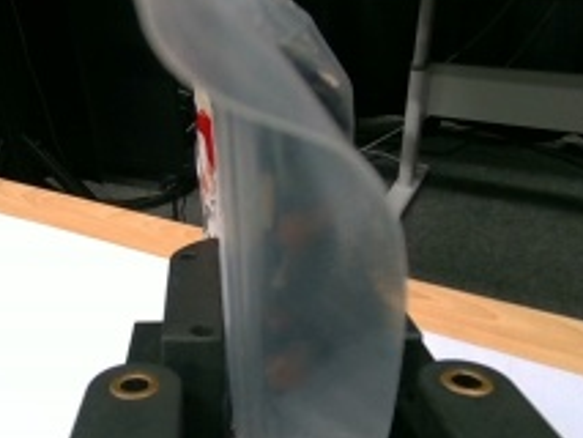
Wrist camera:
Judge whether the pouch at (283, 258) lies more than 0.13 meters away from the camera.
no
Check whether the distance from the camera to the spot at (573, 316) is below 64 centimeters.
no
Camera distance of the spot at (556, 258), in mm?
1558 millimeters
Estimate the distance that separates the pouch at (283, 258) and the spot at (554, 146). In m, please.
2.159 meters
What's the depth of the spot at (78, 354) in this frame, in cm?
40.6 centimeters
